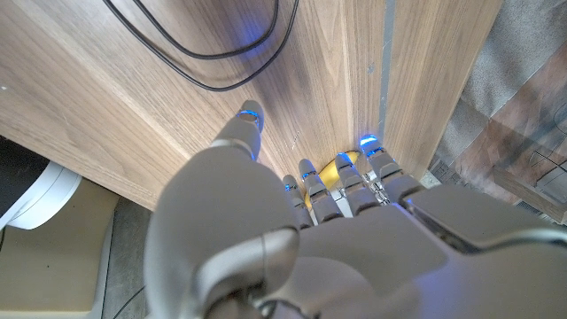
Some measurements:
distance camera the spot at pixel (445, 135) Approximately 64.4 cm.
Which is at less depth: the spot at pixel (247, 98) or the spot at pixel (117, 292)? The spot at pixel (247, 98) is the nearer one.
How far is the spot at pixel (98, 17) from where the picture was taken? 17.1 cm from the camera.
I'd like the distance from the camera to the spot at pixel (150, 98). 22.7 cm, roughly.
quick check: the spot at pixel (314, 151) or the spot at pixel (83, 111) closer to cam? The spot at pixel (83, 111), it seems.
